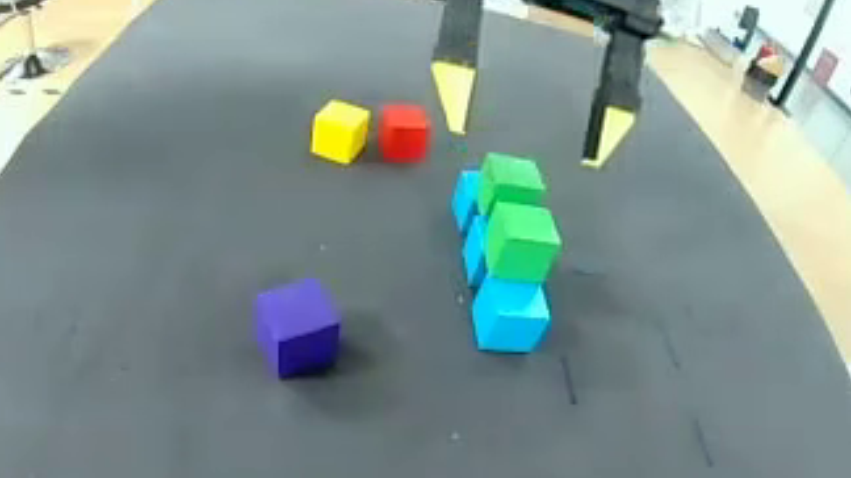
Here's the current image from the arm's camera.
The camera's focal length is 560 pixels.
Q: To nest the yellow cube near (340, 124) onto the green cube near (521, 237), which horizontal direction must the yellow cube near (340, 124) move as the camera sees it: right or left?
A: Right.
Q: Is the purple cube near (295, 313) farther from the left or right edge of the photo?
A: Right.
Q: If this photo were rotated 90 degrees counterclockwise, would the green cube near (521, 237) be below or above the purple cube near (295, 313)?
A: Above.
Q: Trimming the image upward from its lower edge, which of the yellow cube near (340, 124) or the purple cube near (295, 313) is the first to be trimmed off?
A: The purple cube.
